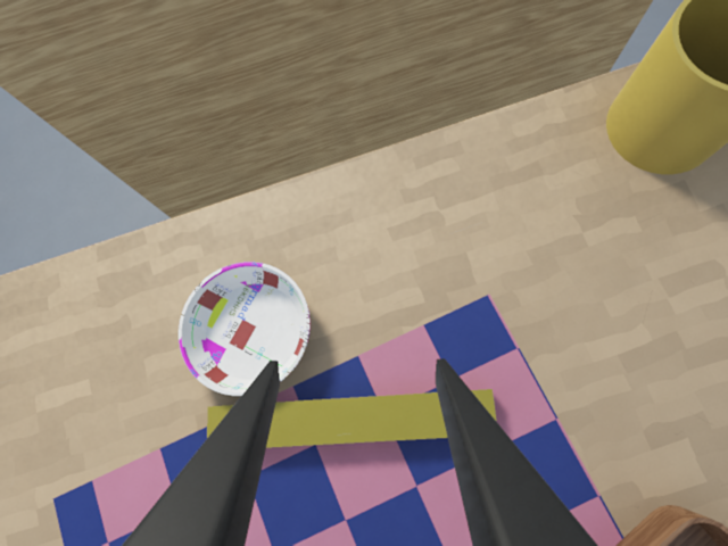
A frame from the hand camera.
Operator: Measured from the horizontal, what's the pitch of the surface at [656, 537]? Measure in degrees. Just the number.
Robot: 90
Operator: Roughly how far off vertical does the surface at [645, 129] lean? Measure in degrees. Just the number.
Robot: 0
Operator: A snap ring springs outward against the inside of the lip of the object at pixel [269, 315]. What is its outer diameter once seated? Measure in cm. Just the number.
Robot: 8.0
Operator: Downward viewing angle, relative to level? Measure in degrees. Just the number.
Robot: 74
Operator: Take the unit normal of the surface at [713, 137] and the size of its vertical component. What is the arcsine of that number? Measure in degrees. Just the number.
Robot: 0
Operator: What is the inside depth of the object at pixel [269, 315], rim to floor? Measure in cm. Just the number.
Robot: 1.8
